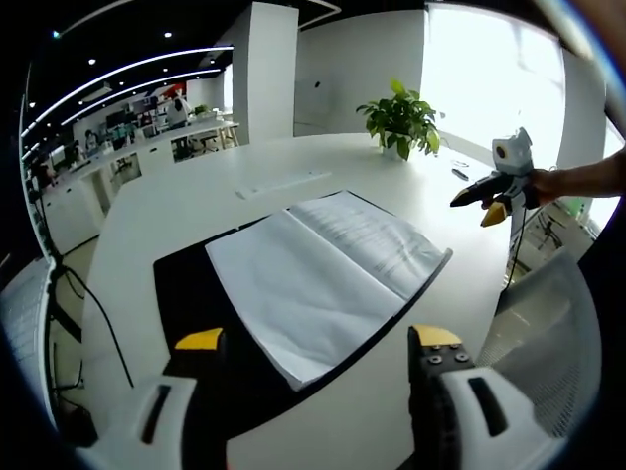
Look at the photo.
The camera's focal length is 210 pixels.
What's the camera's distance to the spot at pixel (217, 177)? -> 24.6 inches.
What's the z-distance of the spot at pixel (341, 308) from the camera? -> 10.1 inches.
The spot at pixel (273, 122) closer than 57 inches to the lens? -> Nope.
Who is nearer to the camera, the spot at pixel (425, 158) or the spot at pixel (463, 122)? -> The spot at pixel (425, 158).
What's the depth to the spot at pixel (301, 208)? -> 17.3 inches.
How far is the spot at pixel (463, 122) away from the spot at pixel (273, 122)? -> 97.3 inches.
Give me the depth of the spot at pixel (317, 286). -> 11.2 inches.
